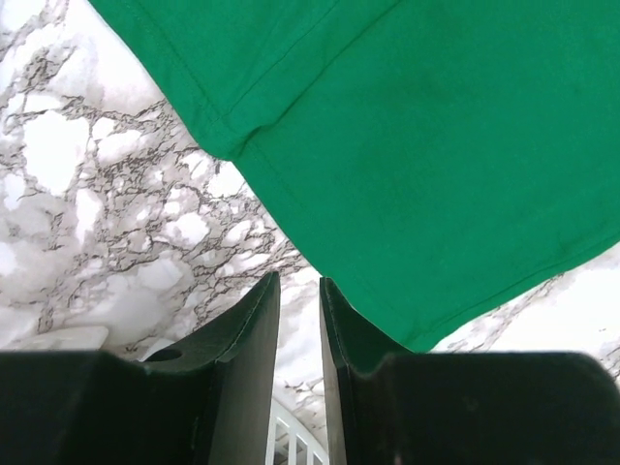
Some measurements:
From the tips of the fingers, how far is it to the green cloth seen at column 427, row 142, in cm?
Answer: 13.0 cm.
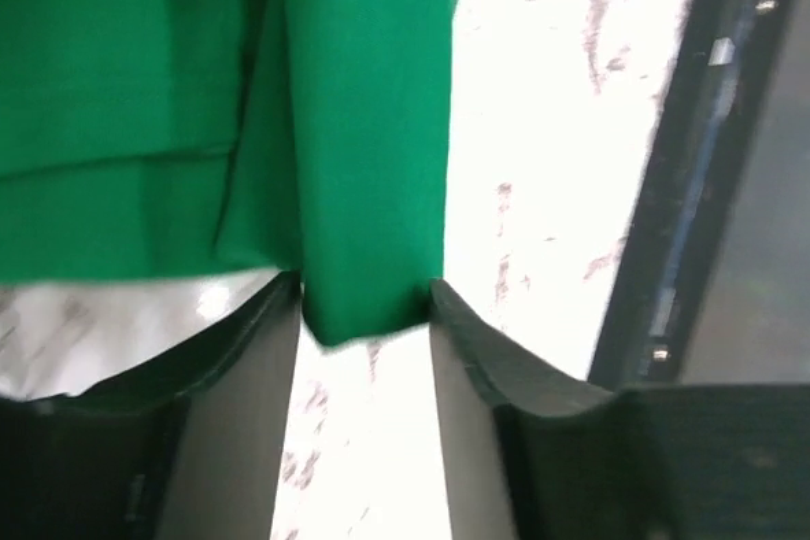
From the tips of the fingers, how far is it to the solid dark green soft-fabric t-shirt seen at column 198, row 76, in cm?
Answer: 7.8 cm.
